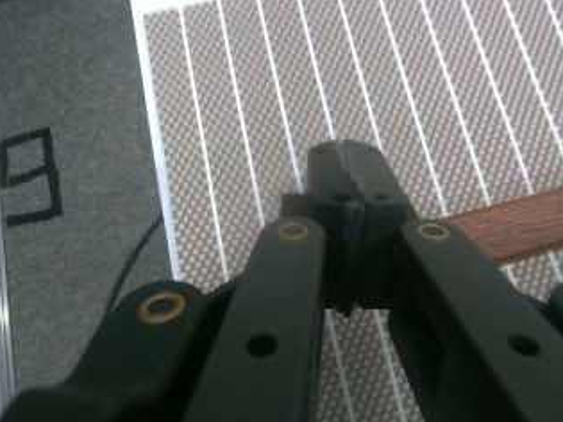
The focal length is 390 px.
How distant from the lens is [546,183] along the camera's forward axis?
10.3 centimetres

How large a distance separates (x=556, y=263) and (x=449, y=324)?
0.209 ft

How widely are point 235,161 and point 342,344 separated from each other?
5.9 centimetres

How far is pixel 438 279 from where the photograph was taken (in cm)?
6.4

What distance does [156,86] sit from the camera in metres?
0.122

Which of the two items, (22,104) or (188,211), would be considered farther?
(22,104)

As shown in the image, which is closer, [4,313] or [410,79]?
[410,79]

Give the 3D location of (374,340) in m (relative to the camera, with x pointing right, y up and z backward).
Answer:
(0.025, -0.035, -0.101)

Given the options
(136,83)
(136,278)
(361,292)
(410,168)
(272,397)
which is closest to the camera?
(272,397)

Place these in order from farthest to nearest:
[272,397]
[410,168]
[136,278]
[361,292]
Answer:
[136,278] > [410,168] > [361,292] > [272,397]

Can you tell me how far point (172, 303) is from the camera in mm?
66

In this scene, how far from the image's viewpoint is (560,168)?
103 millimetres

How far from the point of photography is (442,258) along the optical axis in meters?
0.069

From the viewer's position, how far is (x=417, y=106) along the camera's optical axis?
0.366ft

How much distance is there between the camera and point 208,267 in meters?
0.109

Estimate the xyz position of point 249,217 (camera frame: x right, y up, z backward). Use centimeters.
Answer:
(-0.9, -0.2, -11.1)

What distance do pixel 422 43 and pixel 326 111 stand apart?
0.037 m

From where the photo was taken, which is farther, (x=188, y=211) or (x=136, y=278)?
(x=136, y=278)

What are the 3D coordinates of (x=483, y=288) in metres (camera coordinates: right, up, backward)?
(0.033, -0.013, -0.061)

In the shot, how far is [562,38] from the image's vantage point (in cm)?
11.1

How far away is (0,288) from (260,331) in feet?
2.955

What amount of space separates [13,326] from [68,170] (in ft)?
1.006

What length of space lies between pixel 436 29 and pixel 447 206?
0.056 m
